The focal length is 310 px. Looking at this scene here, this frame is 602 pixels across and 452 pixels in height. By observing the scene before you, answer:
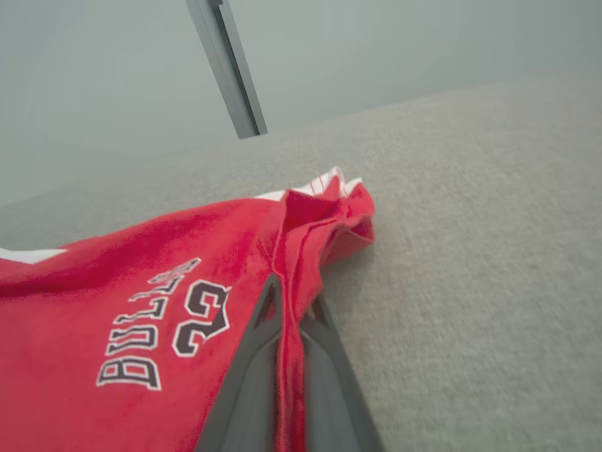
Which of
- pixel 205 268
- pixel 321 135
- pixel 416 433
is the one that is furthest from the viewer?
pixel 321 135

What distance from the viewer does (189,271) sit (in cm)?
13.6

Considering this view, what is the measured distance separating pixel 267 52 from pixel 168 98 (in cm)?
21.9

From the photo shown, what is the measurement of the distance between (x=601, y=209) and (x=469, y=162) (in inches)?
2.70

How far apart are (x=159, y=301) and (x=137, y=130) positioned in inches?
25.86

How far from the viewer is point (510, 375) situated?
0.099 meters

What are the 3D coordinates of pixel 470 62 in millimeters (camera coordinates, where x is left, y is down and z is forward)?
(-299, -289, 580)

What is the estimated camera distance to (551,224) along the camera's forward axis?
0.469 ft

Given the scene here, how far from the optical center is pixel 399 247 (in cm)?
15.0

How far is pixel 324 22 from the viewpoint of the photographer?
547 mm

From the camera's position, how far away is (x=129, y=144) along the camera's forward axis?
0.682 m

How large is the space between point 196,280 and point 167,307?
16mm

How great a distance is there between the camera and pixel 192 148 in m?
0.691

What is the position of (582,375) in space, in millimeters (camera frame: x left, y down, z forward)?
(-89, 47, 95)

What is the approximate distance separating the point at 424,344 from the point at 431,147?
152mm

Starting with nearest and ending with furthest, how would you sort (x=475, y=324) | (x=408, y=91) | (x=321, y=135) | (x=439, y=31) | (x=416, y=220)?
(x=475, y=324), (x=416, y=220), (x=321, y=135), (x=439, y=31), (x=408, y=91)

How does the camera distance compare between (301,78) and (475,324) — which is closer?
(475,324)

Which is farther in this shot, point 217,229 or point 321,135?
point 321,135

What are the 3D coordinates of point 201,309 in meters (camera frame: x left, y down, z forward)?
(0.040, 0.033, 0.119)

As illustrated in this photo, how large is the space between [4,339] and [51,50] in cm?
66.7

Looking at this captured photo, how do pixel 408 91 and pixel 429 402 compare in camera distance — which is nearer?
pixel 429 402

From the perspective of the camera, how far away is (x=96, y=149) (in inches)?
27.14

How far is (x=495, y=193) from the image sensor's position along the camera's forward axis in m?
0.166
